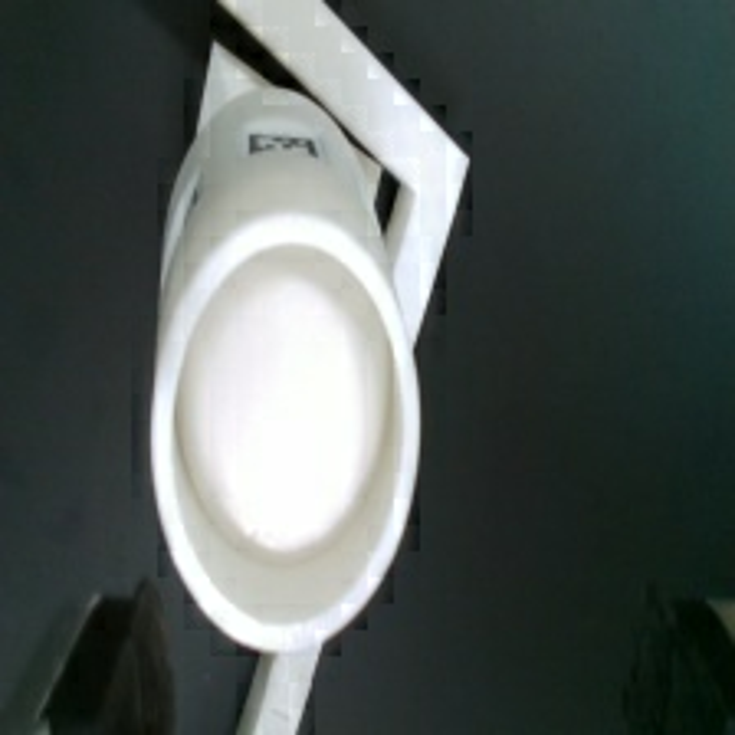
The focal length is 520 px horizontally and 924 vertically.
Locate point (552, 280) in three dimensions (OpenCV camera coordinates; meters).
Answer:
(0.104, -0.026, 0.301)

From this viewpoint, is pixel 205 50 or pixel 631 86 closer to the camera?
pixel 205 50

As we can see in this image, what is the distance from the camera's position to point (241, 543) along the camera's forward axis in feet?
0.458

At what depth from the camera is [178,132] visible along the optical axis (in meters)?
0.247

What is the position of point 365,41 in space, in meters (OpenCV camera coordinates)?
(-0.003, -0.090, 0.258)

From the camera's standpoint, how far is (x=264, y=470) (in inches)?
5.43

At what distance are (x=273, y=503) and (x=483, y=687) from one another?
9.39 inches

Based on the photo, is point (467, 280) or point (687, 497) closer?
point (467, 280)

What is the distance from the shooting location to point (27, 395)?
25.0 cm

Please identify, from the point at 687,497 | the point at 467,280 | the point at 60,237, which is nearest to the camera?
the point at 60,237

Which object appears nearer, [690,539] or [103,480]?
[103,480]

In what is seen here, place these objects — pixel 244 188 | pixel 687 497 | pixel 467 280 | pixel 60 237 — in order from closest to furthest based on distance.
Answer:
pixel 244 188 < pixel 60 237 < pixel 467 280 < pixel 687 497

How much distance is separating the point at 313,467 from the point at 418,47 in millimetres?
168

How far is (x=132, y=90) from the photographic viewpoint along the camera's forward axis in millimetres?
240

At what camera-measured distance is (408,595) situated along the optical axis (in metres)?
0.313

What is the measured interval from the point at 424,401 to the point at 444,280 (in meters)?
0.041

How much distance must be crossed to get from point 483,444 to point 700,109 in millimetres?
168

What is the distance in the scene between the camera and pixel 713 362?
13.14 inches

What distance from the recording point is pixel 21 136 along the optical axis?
0.233m

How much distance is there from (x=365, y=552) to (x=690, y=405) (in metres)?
0.286

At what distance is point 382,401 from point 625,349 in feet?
0.777

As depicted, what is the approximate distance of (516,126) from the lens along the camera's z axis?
28.2 cm

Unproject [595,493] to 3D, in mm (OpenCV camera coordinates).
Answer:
(141, 47, 330)
